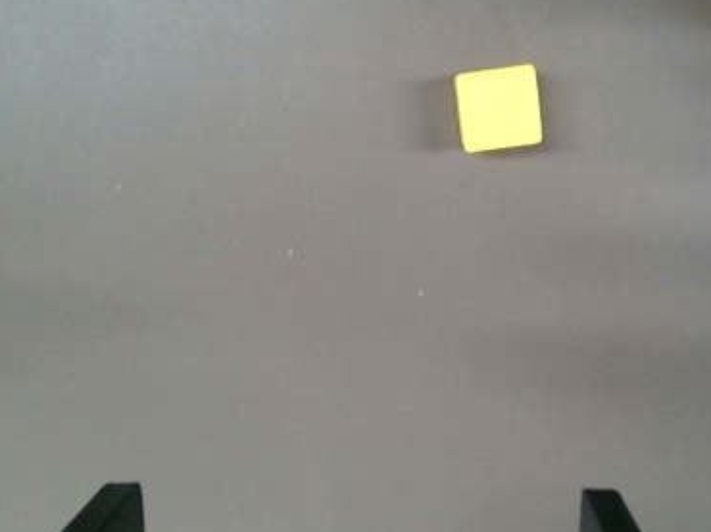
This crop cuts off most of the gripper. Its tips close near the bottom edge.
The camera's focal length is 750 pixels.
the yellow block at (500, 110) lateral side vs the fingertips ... right
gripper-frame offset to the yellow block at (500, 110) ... right 6.6 cm, up 10.4 cm and forward 32.0 cm
